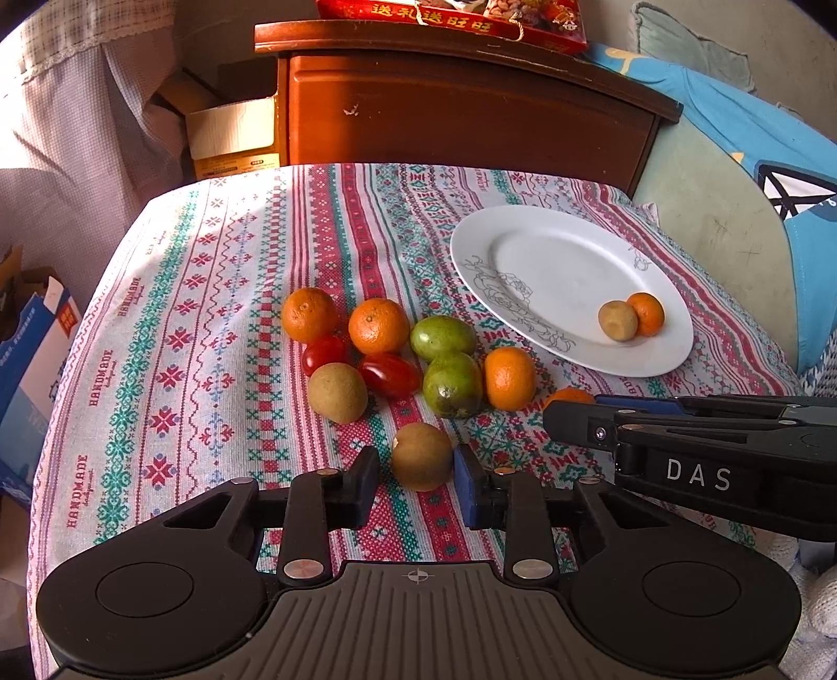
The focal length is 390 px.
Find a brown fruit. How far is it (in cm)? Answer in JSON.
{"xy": [421, 456], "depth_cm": 14.8}
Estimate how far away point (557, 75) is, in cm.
30.7
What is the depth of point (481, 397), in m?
0.185
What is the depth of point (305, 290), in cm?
20.5
